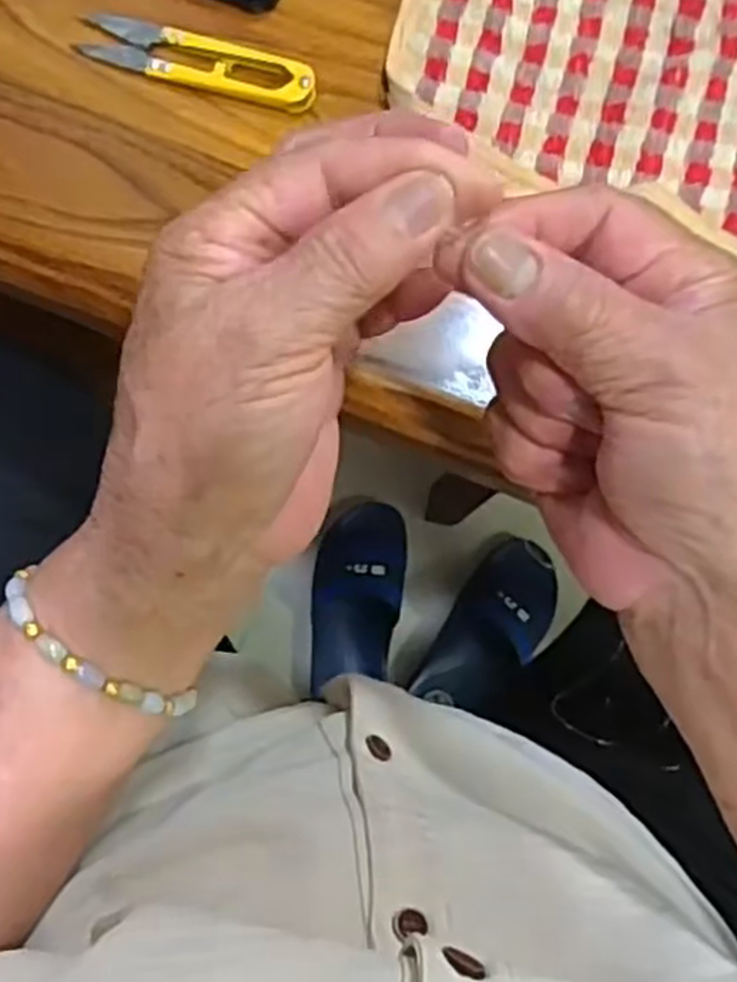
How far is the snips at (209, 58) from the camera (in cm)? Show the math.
Edge pixels: (79, 44), (313, 101)
Physical span: about 9.6 cm
Span in the image = sqrt((313 - 79)^2 + (101 - 44)^2) = 241 px
Focal length: about 910 px
Distance = focal length * physical span / span in the image = 910 * 9.6 / 241 = 36.2 cm
